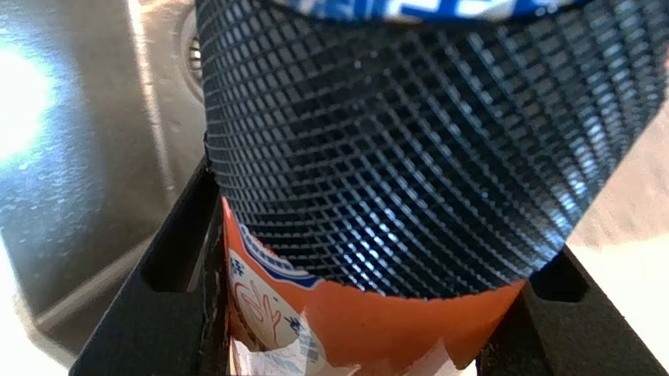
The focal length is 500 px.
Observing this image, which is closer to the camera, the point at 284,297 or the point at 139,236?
the point at 284,297

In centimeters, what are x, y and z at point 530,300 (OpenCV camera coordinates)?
(3.4, 1.9, 8.8)

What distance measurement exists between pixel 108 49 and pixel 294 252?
17.50 inches

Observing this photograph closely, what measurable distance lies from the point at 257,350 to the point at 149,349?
0.97 inches

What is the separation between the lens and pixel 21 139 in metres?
0.404

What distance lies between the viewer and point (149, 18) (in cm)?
45.9

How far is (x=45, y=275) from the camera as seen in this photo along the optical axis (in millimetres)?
467

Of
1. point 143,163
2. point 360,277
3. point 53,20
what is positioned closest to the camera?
point 360,277

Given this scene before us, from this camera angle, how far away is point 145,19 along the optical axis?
458mm

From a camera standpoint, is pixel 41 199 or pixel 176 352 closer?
pixel 176 352

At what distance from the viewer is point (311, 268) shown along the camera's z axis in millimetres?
73

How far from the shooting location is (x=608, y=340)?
0.272 ft

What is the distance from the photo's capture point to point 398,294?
0.073 m

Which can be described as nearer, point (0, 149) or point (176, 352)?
point (176, 352)

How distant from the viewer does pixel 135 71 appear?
18.57 inches

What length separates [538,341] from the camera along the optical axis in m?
0.082

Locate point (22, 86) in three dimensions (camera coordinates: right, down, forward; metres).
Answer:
(-0.260, -0.085, 0.388)

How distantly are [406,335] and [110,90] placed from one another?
455 millimetres

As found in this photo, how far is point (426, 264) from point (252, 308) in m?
0.034

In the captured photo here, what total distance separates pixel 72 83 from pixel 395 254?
44.3 centimetres

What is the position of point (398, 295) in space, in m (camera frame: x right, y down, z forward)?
(0.009, 0.016, 0.073)

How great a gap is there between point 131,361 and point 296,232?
32 mm

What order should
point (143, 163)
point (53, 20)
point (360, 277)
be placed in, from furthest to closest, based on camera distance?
point (143, 163) → point (53, 20) → point (360, 277)
